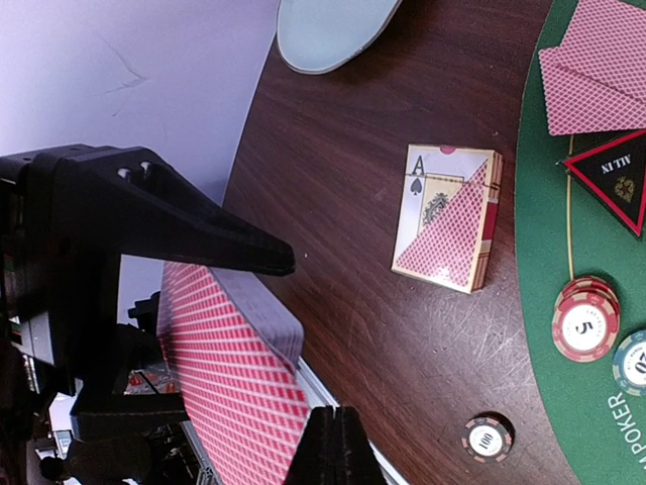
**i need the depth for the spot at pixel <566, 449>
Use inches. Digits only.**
6.2

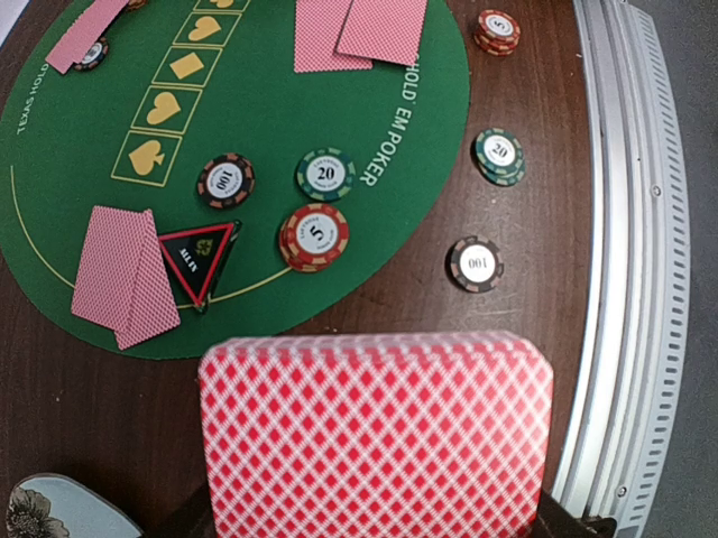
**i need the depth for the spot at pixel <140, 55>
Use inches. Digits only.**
10.4

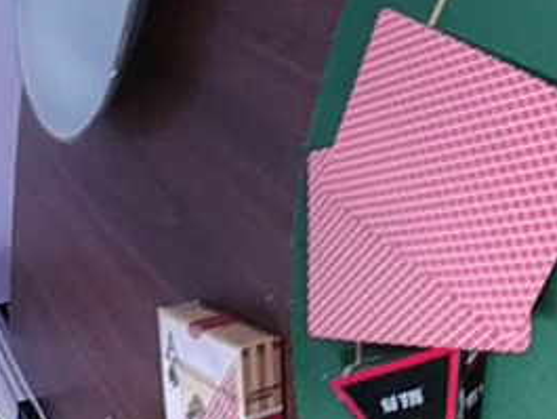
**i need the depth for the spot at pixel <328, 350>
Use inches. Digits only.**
9.9

